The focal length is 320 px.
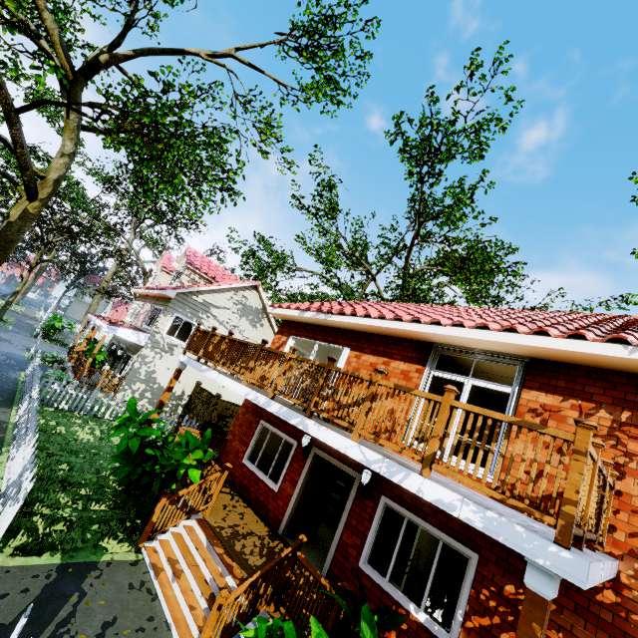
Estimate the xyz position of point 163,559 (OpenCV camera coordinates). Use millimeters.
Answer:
(-3014, 4681, 6203)

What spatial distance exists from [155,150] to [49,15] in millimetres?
5096

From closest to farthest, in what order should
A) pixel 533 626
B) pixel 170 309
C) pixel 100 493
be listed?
pixel 533 626
pixel 100 493
pixel 170 309

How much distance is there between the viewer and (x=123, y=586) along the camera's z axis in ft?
17.8

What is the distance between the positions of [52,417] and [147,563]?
8028 mm

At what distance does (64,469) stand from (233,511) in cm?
458

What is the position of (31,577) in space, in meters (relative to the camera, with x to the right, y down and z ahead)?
(-4.43, 3.99, 4.92)

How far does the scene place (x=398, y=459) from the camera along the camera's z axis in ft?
16.5

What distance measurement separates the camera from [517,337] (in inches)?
233

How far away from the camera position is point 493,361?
6.64 m

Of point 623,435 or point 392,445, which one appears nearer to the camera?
point 392,445

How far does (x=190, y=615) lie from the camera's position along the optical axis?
16.8ft

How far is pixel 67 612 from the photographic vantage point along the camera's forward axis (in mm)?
4602

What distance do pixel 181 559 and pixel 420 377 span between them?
616cm

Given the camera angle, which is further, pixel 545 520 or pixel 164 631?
pixel 164 631

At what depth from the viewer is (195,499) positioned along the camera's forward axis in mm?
7871

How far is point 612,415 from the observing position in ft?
16.5

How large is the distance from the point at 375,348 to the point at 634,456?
5.30 metres

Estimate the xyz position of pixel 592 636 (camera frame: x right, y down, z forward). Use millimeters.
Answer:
(3585, 4160, 4180)

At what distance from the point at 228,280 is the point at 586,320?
1784 centimetres

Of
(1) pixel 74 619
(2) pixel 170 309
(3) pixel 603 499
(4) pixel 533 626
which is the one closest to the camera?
(4) pixel 533 626

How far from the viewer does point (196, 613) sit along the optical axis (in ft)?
16.9

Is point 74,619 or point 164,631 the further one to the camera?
point 164,631
